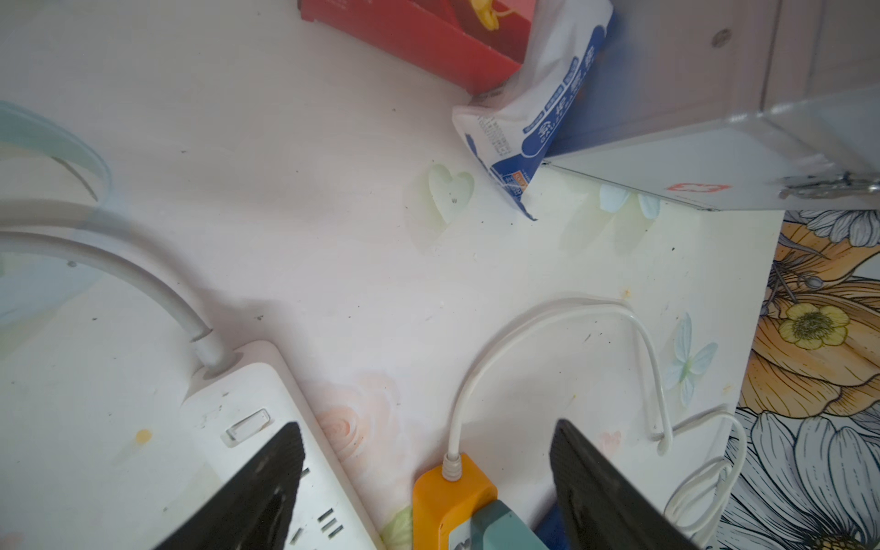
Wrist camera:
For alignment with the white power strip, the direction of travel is left.
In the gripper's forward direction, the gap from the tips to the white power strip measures 0.03 meters.
